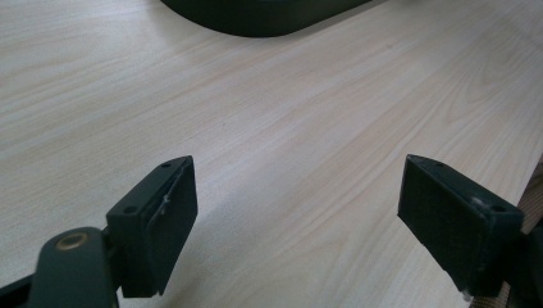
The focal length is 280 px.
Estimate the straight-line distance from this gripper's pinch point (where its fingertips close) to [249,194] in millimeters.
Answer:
42

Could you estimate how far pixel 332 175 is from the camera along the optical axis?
0.167 meters

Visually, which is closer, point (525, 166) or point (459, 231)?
point (459, 231)

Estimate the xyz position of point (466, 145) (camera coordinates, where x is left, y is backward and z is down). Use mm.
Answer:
(-149, -211, -7)

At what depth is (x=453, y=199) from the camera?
0.073 metres

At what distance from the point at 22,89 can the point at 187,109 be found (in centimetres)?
8.2

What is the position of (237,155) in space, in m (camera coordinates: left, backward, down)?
(0.019, -0.156, 0.001)

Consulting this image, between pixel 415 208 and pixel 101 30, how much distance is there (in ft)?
0.646

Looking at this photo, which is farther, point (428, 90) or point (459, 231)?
point (428, 90)

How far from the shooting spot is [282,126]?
0.570ft

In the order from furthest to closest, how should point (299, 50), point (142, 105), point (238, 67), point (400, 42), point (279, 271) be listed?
point (400, 42), point (299, 50), point (238, 67), point (142, 105), point (279, 271)

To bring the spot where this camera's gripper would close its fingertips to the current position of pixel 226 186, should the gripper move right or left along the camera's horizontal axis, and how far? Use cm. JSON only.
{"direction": "left", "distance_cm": 3.3}

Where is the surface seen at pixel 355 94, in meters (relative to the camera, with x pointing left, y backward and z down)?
(-0.062, -0.205, -0.044)

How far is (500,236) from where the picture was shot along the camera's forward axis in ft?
0.210

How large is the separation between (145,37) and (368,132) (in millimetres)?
159

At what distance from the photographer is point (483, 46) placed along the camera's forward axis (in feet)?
0.967

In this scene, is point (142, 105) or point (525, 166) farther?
point (525, 166)

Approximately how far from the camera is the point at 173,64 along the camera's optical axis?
0.173 metres

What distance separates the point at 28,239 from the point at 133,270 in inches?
3.25

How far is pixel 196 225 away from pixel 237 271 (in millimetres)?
29

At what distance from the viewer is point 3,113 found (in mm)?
133

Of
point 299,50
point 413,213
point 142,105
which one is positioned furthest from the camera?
point 299,50

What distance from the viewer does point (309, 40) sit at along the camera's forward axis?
0.720 feet

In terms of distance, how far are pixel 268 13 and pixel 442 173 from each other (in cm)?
15.6

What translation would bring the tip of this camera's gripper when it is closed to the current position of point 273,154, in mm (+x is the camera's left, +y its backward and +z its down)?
(9, -49, -7)

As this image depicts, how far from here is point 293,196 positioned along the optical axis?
0.504 ft

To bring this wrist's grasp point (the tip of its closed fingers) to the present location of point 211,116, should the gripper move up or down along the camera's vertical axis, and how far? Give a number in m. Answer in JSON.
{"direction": "up", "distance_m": 0.030}
